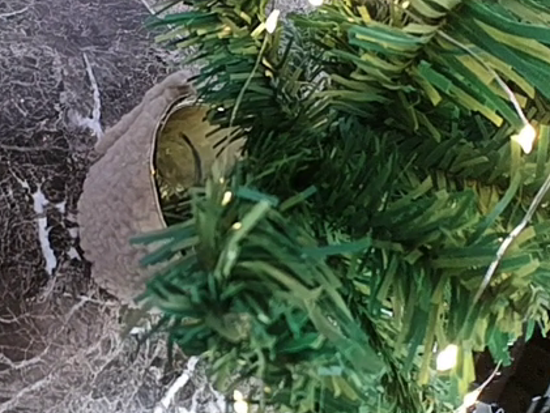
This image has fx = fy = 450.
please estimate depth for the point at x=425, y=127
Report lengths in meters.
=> About 0.10 meters
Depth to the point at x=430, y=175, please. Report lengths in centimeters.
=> About 10 centimeters
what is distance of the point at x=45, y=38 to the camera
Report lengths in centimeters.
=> About 21 centimeters
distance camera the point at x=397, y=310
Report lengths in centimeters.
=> About 9 centimeters
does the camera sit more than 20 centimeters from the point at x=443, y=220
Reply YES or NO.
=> NO
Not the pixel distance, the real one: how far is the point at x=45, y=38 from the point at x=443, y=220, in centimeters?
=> About 22 centimeters
